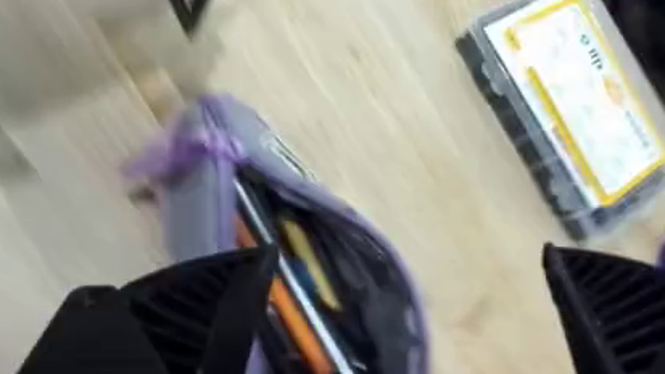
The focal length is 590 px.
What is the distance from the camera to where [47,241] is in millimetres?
355

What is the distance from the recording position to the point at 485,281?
1.413 feet

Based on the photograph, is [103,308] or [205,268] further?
[205,268]

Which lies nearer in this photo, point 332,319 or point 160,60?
point 332,319

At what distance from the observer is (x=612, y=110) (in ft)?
1.513

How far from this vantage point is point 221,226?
11.42 inches

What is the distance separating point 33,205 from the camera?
0.357 m

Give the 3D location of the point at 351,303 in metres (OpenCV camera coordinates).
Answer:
(0.012, 0.072, 0.361)

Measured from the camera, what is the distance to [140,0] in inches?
15.66

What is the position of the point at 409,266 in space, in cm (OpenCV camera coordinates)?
(5.5, 5.7, 41.6)

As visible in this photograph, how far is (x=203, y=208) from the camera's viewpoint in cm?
29.5

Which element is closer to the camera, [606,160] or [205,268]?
[205,268]

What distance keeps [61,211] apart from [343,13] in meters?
0.233

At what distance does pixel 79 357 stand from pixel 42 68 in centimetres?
29.0

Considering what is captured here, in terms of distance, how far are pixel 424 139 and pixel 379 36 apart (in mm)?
86

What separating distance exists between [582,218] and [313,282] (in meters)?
0.223

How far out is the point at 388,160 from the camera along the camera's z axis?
43.0cm
